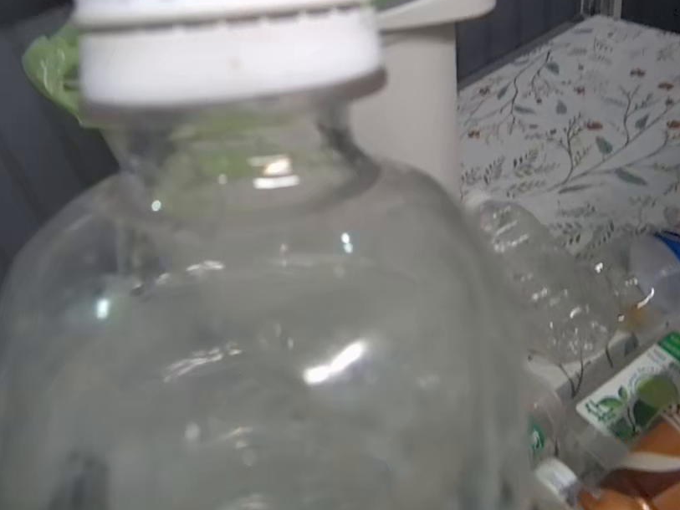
Distance of the point at (554, 97) from the lens, in mm? No need to be exact. Format: JSON
Answer: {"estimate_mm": 704}
Distance of the point at (623, 379) from the lens, in mm? No need to be exact. Format: JSON
Answer: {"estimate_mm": 403}
Distance of the point at (609, 5) from the lens, in mm? No need to be exact. Format: JSON
Answer: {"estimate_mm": 851}
Distance of the point at (607, 116) from the lens, in mm? No need to be exact. Format: JSON
Answer: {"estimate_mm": 656}
